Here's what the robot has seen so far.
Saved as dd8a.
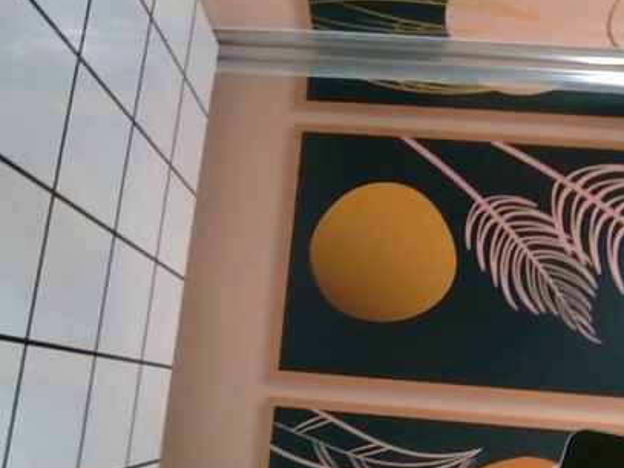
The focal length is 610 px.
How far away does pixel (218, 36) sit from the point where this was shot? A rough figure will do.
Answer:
0.80 m
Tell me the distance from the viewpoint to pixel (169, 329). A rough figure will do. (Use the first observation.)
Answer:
0.65 m
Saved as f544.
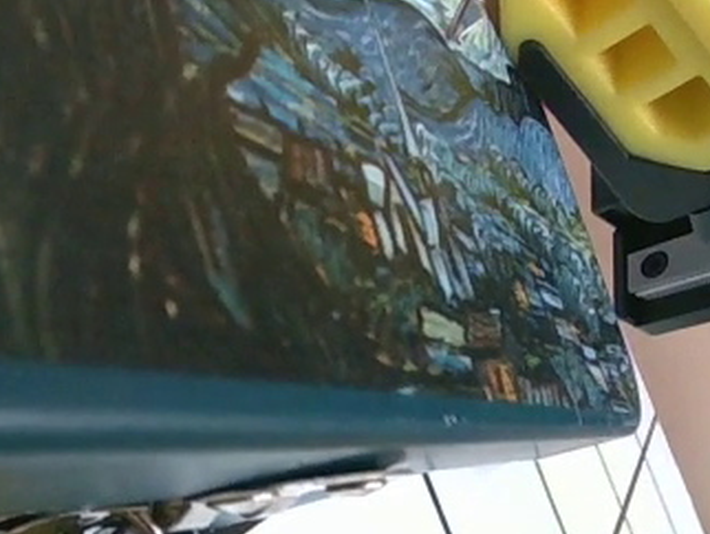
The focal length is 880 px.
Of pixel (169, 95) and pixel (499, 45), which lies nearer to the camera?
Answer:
Pixel (169, 95)
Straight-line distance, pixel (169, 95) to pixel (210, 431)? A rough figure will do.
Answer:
0.02 m
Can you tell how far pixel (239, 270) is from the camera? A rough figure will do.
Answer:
0.05 m
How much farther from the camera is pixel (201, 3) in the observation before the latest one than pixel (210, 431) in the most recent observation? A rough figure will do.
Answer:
0.66 m
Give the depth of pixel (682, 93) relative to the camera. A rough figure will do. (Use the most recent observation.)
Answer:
0.14 m
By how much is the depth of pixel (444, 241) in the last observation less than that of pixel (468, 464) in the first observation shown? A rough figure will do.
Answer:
0.59 m
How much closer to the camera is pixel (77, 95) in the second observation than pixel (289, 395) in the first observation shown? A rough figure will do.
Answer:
0.67 m
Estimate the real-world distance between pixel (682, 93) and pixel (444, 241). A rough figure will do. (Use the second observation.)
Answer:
0.08 m
